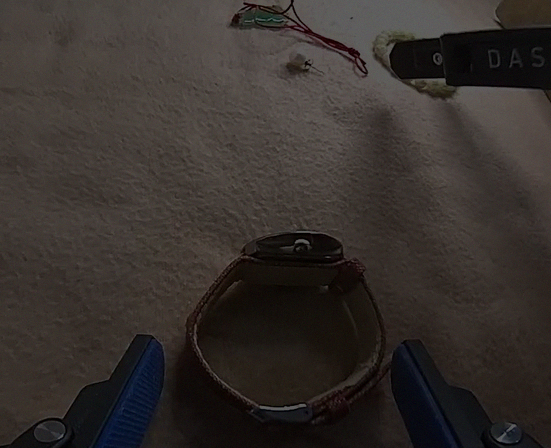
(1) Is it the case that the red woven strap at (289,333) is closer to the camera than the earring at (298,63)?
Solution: yes
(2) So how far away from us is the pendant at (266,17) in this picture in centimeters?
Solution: 22.6 centimetres
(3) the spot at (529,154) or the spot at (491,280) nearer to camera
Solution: the spot at (491,280)
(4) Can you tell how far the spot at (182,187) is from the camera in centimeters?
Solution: 15.6 centimetres
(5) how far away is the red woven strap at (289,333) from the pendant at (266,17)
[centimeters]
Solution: 17.4 centimetres
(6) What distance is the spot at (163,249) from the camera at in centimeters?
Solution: 14.2 centimetres
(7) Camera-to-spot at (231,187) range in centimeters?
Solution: 16.1 centimetres
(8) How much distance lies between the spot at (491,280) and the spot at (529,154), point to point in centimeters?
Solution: 10.6 centimetres
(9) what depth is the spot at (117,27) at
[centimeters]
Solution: 19.5 centimetres
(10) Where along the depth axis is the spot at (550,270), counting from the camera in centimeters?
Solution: 18.5 centimetres
